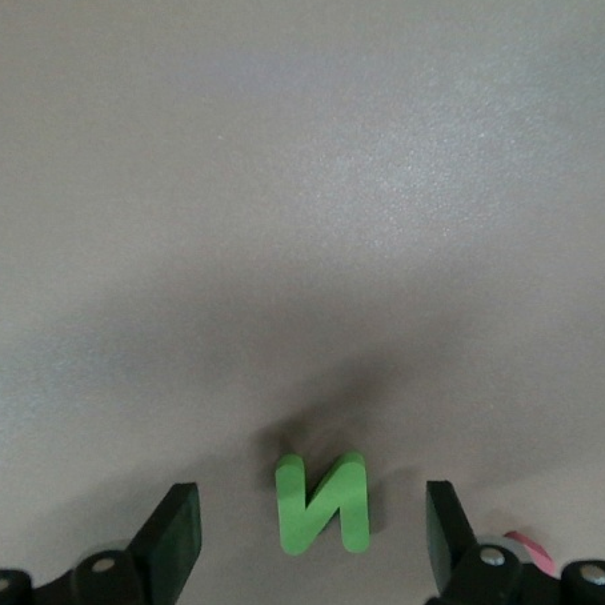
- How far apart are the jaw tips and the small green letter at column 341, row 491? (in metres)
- 0.010 metres.
